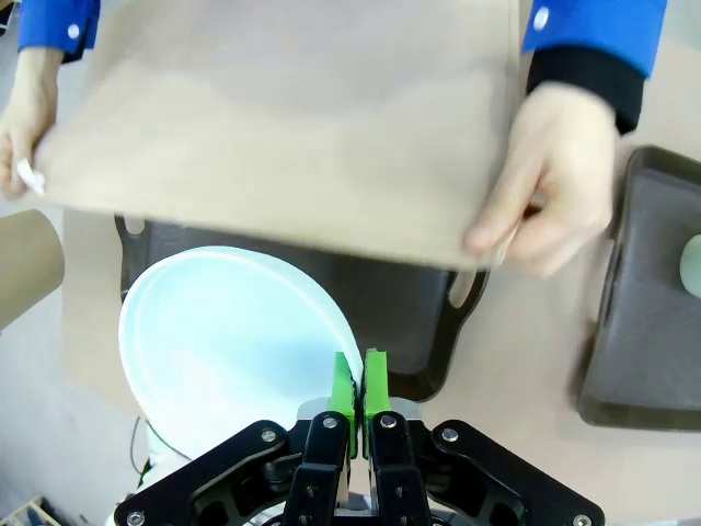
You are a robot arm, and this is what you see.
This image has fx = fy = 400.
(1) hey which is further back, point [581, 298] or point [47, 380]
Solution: point [47, 380]
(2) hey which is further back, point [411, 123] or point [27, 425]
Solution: point [27, 425]
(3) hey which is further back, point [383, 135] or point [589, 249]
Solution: point [589, 249]
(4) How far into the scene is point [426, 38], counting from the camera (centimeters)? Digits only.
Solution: 31.3
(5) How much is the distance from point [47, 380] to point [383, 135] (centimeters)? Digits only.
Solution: 250.7
